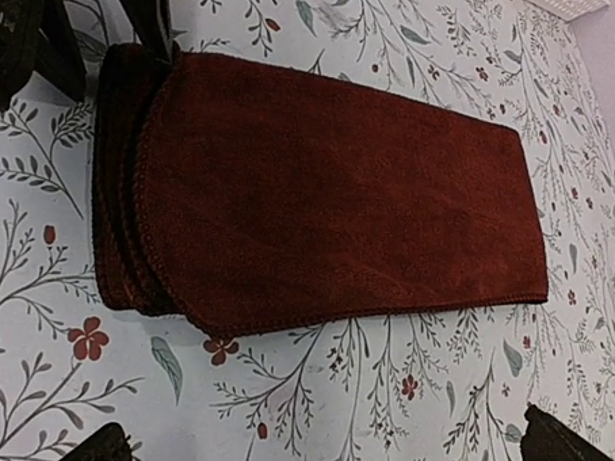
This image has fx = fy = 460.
Is the gripper currently left of the flowered table cover near <366, 429>? True or false?
Answer: True.
Moving left or right — which one takes the gripper away from the rust-red towel near <270, 198>?
Answer: Right.
If the robot picked up the rust-red towel near <270, 198>, which way would it have to carry it in the image to reach the flowered table cover near <366, 429>, down or up?
Answer: Down.
